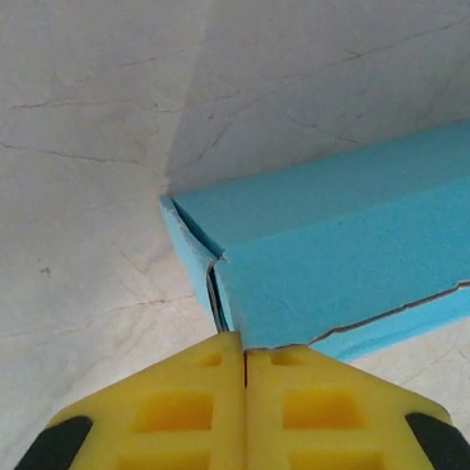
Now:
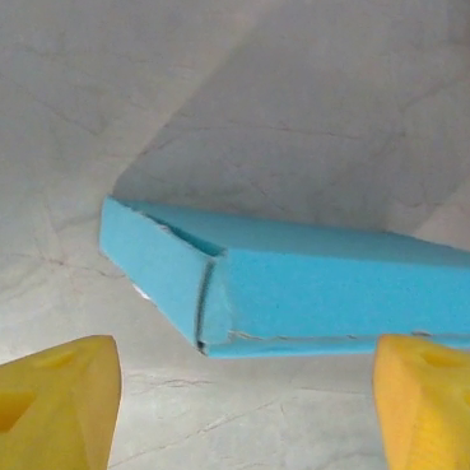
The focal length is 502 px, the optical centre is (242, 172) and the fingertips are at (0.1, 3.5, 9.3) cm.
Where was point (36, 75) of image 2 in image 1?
[49, 130]
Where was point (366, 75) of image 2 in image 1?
out of view
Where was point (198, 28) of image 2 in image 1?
out of view
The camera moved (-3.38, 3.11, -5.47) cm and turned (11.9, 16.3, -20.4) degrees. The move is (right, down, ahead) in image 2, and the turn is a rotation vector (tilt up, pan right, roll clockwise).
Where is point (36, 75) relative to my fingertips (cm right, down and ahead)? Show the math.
Same point in image 1: (49, 130)
Lens distortion: small
Without the rotation = (49, 130) rotated by (-11.9, -16.3, 20.4) degrees = (-121, 132)
Parallax in x = -121 - 36 = -157 px
Pixels from centre = -121 - 242 = -363 px
Depth = (focal length × move right - pixels from centre × move ahead) / parallax = (502 × (-3.38) - (-363) × (-5.47)) / (-157) = (-1696.76 - 1985.61) / (-157) = -3682.37 / (-157) = 23.5 cm
Right of the camera = (x - centre x) × depth / focal length = (36 - 242) × 23.5 / 502 = -9.6 cm
Down from the camera = (y - centre y) × depth / focal length = (75 - 172) × 23.5 / 502 = -4.5 cm
Offset = (right, down, depth) - fingertips = (-9.6, -4.5, 23.5) - (0.1, 3.5, 9.3) = (-9.7, -8.0, 14.2) cm
Would closing now pinch that exact spot? no
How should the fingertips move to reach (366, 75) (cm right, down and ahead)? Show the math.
Same point in image 1: out of view, so can't triangulate
Depth ≈ 32.7 cm
Right of the camera = (x - centre x) × depth / focal length = (366 - 242) × 32.7 / 502 = 8.1 cm
Down from the camera = (y - centre y) × depth / focal length = (75 - 172) × 32.7 / 502 = -6.3 cm
Offset = (right, down, depth) - fingertips = (8.1, -6.3, 32.7) - (0.1, 3.5, 9.3) = (8.0, -9.8, 23.4) cm
Would closing now pinch that exact spot? no
